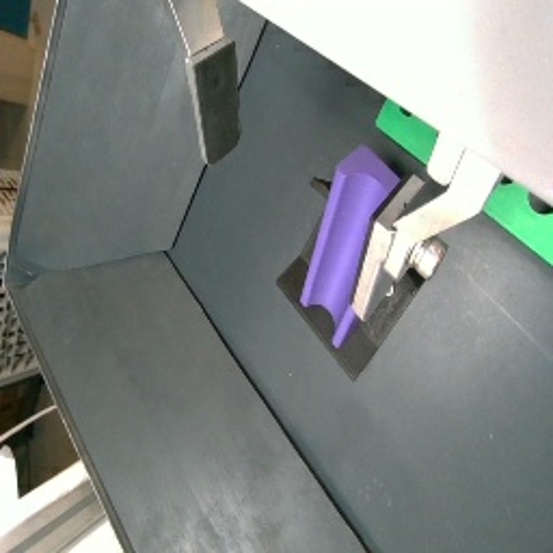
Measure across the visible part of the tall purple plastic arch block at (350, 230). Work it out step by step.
True size ~ 14.8 cm
Edges: (327, 310), (373, 155)
Size in pixels = sqrt((373 - 327)**2 + (310 - 155)**2) = 162 px
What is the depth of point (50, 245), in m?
0.497
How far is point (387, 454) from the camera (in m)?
0.374
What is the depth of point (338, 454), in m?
0.406
